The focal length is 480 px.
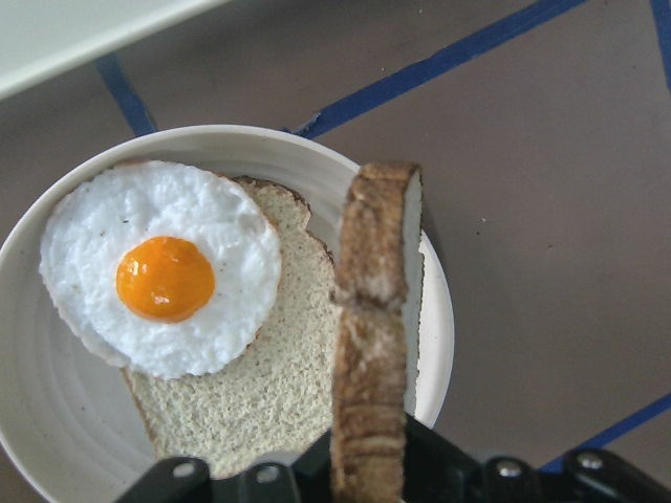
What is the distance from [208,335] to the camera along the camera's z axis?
0.201 meters

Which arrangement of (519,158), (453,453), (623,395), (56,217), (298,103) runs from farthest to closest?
(623,395) > (519,158) > (298,103) > (56,217) > (453,453)

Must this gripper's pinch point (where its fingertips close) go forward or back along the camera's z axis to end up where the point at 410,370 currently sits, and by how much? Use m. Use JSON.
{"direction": "back", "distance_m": 0.029}

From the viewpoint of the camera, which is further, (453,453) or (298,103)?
(298,103)

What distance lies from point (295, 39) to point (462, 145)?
91mm

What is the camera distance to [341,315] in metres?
0.109

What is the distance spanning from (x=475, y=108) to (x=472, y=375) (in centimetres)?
13.9

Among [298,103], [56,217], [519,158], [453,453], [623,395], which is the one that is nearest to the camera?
[453,453]

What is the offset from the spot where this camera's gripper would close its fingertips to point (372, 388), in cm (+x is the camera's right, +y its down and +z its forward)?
(-0.4, -3.0, -5.6)

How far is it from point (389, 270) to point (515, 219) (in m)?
0.159

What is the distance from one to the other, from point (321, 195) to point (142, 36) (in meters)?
0.095

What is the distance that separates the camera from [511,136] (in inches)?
9.23

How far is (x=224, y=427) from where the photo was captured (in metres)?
0.222

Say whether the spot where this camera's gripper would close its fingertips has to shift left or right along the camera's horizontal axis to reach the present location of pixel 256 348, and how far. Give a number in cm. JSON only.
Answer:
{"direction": "left", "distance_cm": 4.9}

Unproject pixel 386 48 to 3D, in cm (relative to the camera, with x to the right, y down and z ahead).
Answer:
(2.0, -8.8, 21.5)

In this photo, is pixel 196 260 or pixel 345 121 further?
pixel 345 121

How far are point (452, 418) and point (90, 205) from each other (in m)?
0.207

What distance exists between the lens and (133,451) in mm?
228

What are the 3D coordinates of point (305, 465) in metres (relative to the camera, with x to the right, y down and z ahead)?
(-0.009, 0.052, 0.115)

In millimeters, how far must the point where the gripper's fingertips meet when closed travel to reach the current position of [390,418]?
61

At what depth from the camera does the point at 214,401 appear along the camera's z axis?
0.219m

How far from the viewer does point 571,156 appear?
24.3 centimetres

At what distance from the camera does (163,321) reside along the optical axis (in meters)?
0.192

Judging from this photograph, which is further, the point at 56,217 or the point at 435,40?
the point at 435,40

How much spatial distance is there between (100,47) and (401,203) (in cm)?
14.7

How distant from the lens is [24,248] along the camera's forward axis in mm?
184

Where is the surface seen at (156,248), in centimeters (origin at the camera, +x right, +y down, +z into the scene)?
(-7.1, 0.0, 18.5)
